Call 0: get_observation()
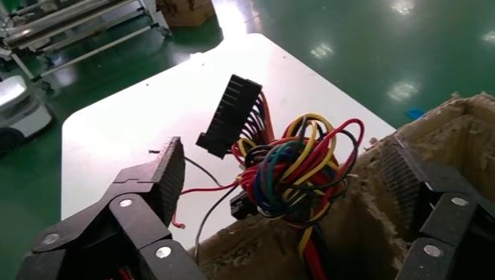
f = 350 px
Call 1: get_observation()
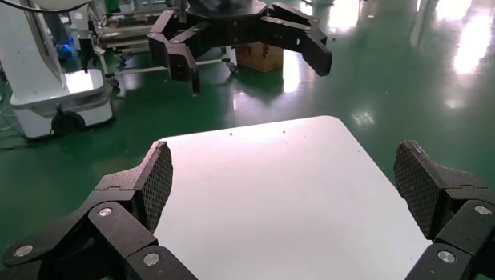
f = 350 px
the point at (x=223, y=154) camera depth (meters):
0.95
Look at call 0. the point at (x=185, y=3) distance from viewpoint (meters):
2.73
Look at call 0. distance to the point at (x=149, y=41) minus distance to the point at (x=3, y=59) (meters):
0.96
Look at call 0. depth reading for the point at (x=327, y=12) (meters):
2.48
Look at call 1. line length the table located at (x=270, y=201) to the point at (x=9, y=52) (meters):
1.90
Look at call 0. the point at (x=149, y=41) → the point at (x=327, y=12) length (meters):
1.44
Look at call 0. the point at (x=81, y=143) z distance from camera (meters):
0.79
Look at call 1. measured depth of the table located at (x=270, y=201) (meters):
0.80
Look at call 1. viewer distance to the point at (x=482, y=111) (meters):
2.36
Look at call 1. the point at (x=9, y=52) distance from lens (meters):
1.95
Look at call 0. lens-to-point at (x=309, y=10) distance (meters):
2.57
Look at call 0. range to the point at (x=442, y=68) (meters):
1.72
